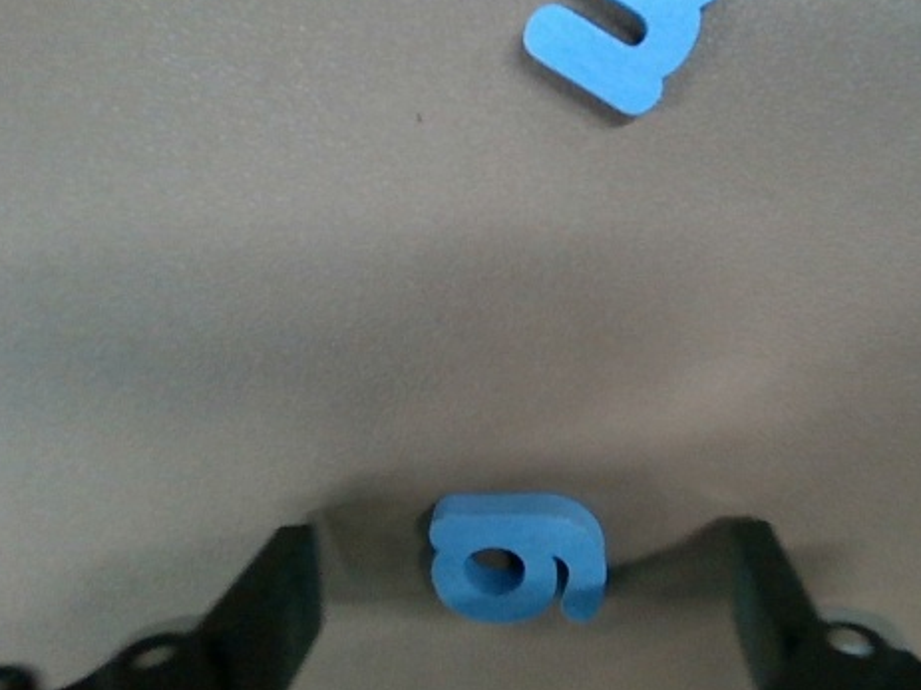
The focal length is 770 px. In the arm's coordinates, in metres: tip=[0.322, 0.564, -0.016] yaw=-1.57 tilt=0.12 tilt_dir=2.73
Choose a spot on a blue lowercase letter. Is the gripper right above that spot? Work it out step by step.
Blue lowercase letter: pixel (518, 559)
Where the gripper would land: (526, 539)
Offset right in the picture ≈ 0.000 m
Offset up in the picture ≈ 0.004 m
Picture right, in the arm's axes = (cos(yaw), sin(yaw)) = (cos(-1.57), sin(-1.57)) = (0.001, -1.000)
Picture up, in the arm's axes = (-sin(yaw), cos(yaw)) = (1.000, 0.001)
Move = offset right · picture right + offset up · picture up = 0.000 · (0.001, -1.000) + 0.004 · (1.000, 0.001) = (0.004, 0.000) m
Goal = tip + move = (0.322, 0.564) + (0.004, 0.000) = (0.326, 0.564) m
Length of the move = √(0.004² + 0.000²) = 0.004 m
Lined up (within 0.02 m)? 0.004 < 0.02, so yes
